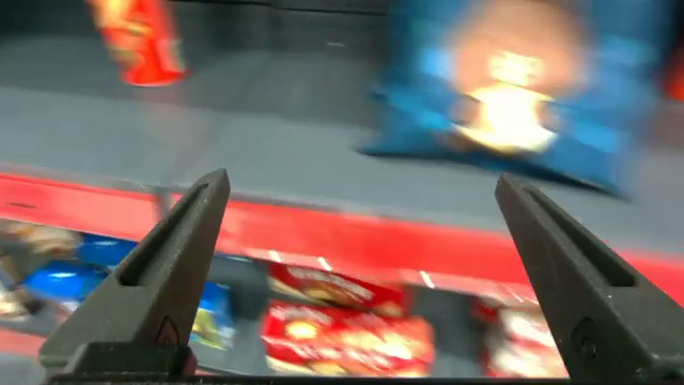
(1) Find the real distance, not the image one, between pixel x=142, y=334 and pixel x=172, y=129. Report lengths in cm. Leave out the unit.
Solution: 32.5
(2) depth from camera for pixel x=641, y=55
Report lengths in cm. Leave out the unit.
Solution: 24.9
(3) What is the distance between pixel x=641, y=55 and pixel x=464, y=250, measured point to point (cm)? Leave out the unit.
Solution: 18.9
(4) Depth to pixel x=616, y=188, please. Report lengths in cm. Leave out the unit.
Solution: 27.3
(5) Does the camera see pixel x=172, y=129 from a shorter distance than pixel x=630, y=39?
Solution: Nope.
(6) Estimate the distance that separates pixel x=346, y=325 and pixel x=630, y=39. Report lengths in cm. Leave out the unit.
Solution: 45.5
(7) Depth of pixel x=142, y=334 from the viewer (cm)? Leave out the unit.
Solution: 6.6
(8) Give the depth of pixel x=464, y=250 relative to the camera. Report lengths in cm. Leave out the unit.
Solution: 25.7
